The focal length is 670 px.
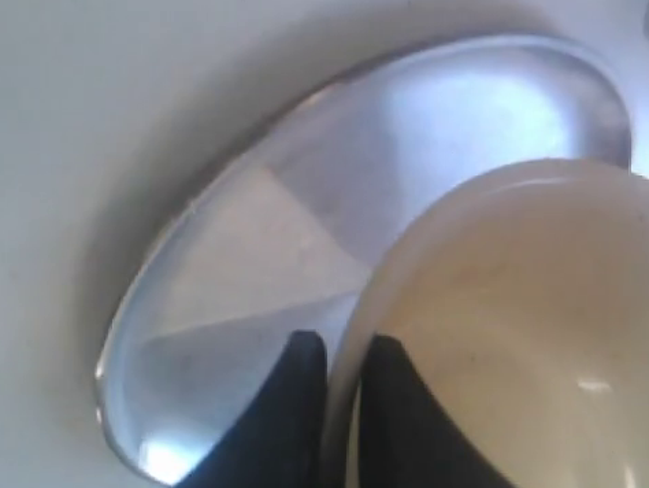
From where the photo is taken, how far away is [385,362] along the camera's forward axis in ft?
0.352

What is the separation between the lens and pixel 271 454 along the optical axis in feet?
0.264

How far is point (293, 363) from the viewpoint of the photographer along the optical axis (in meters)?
0.105

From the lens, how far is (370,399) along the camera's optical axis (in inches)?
3.72

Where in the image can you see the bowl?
[551, 322]

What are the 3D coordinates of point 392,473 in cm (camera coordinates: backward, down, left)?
(-7.8, 2.6, -0.8)

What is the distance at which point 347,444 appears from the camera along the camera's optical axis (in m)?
0.102

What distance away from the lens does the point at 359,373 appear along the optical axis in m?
0.103

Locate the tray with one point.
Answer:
(319, 173)

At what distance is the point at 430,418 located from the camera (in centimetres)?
9.2

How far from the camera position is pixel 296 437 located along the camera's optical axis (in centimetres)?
8.5
